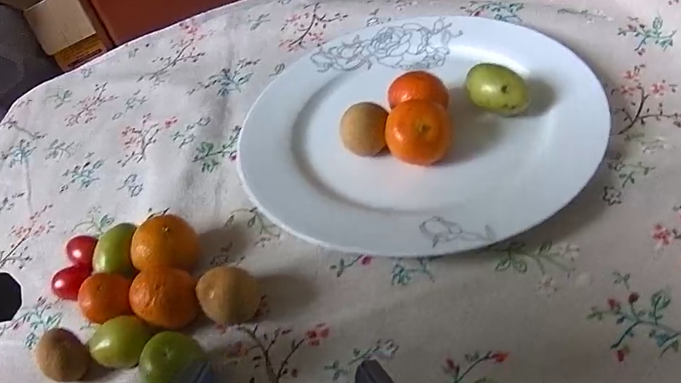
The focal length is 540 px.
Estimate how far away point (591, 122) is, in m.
0.235
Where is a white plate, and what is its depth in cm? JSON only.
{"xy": [508, 174], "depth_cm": 24.2}
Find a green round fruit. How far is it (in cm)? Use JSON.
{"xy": [116, 345], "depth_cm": 23.7}
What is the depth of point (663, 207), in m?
0.203
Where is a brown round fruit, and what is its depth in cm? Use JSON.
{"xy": [363, 124], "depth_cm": 26.8}
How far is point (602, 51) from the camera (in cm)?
28.2
